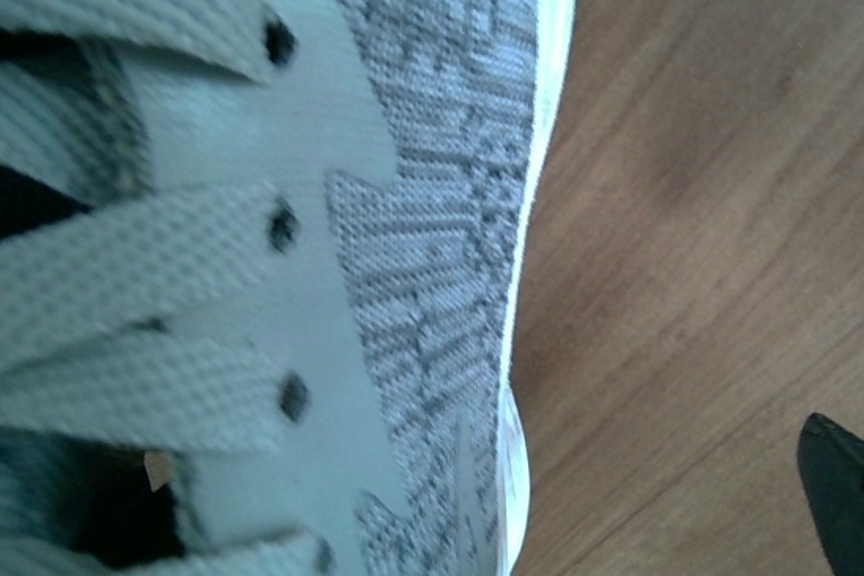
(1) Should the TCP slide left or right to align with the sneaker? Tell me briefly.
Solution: I'm going with left.
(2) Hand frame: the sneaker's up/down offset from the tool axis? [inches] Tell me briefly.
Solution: 2.2in up in the tool frame.
